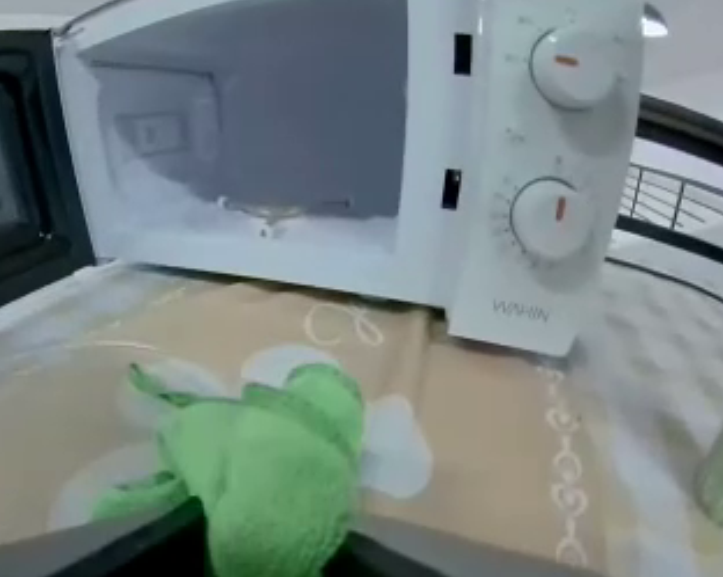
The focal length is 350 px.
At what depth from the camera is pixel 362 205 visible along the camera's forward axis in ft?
1.392

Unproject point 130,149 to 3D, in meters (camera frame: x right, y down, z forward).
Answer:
(-0.256, -0.174, 0.336)

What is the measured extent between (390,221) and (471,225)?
0.178 meters

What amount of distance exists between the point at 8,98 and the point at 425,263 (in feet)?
1.187

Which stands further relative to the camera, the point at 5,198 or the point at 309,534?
the point at 5,198

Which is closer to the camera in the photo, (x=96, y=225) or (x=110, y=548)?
(x=110, y=548)

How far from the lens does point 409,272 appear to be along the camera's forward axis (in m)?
0.251

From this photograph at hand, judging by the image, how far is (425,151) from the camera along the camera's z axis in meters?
0.218

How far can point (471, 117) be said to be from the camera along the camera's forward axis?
20.4 cm

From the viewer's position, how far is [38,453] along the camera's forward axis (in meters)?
0.105

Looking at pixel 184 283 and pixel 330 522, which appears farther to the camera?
pixel 184 283

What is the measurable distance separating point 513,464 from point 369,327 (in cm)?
13.0

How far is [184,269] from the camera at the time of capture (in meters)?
0.317

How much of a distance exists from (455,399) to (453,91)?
0.568 feet

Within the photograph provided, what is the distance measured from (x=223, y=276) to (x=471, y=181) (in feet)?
0.727

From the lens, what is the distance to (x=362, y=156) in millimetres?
412

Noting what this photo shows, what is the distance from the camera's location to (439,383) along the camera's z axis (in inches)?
8.07

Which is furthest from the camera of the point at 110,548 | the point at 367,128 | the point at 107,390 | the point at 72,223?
the point at 367,128

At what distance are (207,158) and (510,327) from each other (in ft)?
1.441

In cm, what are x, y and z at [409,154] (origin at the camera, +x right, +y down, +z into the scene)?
(3.2, -8.3, 22.1)

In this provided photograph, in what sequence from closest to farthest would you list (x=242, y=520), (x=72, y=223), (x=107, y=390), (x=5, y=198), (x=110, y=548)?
(x=110, y=548), (x=242, y=520), (x=107, y=390), (x=5, y=198), (x=72, y=223)

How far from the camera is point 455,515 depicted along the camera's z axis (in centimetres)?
12.9

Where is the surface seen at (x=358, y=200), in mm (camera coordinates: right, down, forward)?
(-2, -105, 426)
